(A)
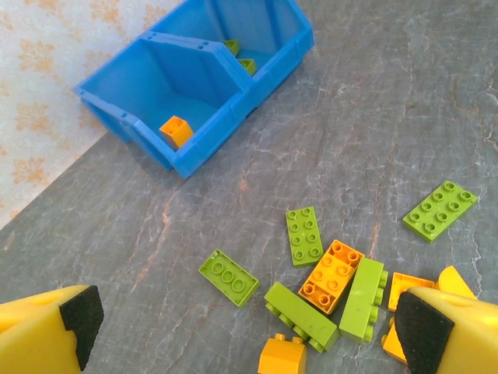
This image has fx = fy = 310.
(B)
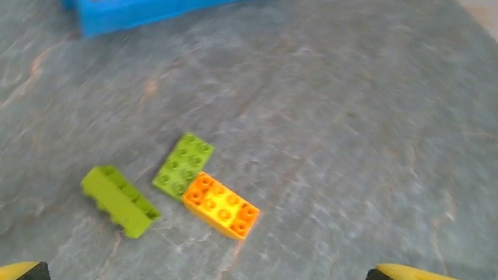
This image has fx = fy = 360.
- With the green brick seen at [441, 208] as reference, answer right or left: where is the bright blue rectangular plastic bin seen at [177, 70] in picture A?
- left
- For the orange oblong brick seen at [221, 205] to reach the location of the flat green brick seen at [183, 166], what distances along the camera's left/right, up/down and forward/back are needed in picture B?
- left 1.4 in; up 1.3 in; forward 0.7 in
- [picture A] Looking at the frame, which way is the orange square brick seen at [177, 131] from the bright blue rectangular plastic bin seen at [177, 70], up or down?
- down
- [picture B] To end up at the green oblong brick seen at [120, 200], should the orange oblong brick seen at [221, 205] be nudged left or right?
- left
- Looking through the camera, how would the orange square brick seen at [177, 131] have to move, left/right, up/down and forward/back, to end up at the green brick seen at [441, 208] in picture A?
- right 11.2 in; down 3.9 in; back 5.7 in
